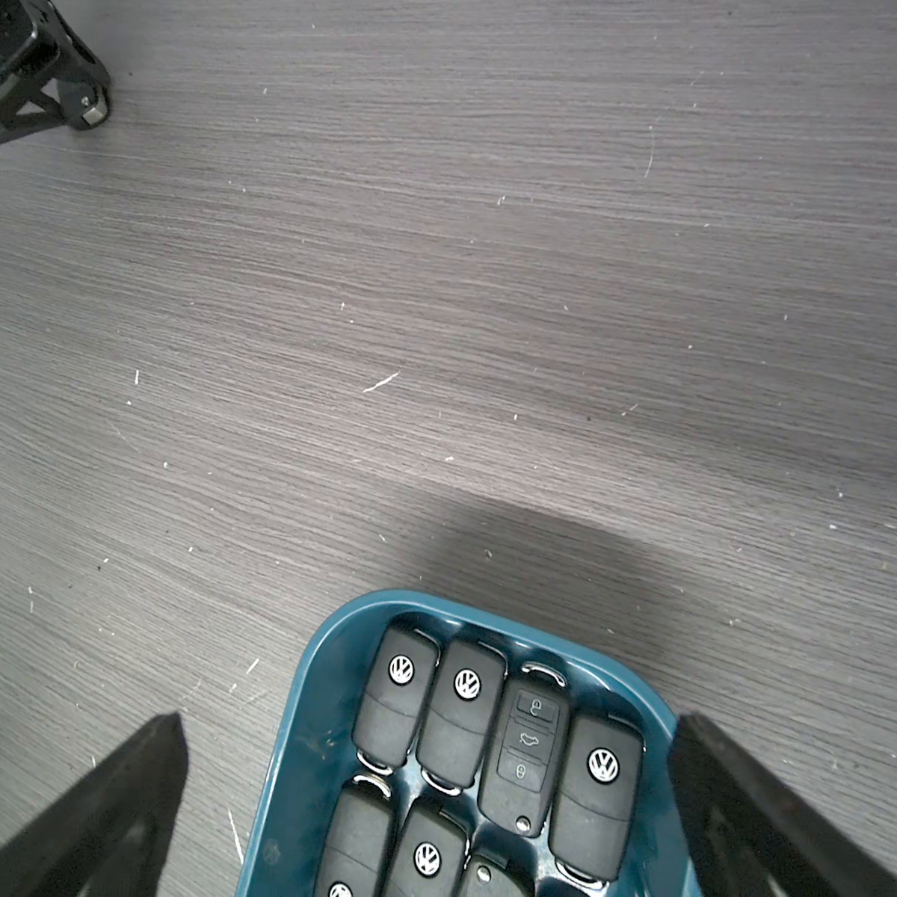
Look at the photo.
- To get the tool pointing straight at the car key located at column 591, row 808, which way do I go and by how much? [mm]
- Approximately 62 millimetres to the right and 137 millimetres down.
- Camera-to-car key located at column 591, row 808 range? [mm]
- Roughly 216 millimetres.
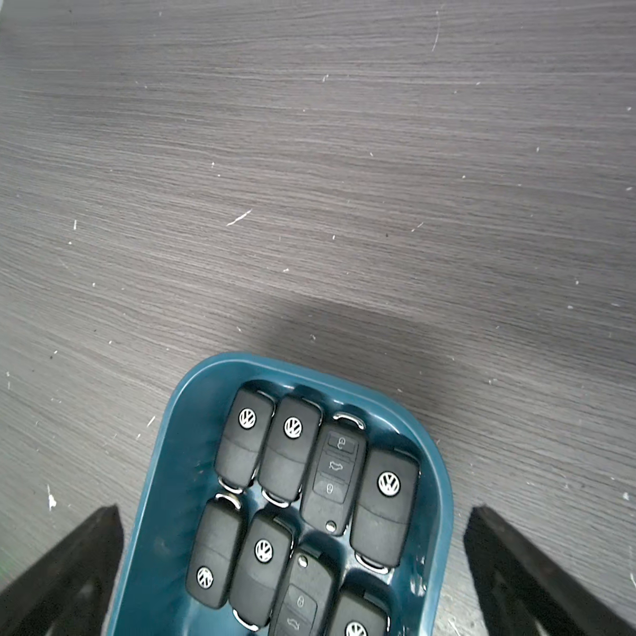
- Camera-to-car key located at column 381, row 522 range? [mm]
- Roughly 211 millimetres.
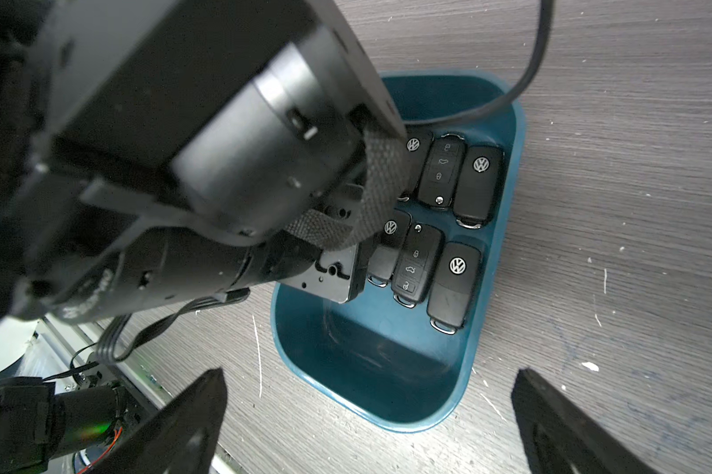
- Camera-to-car key located at column 480, row 170 range? [mm]
- Roughly 248 millimetres.
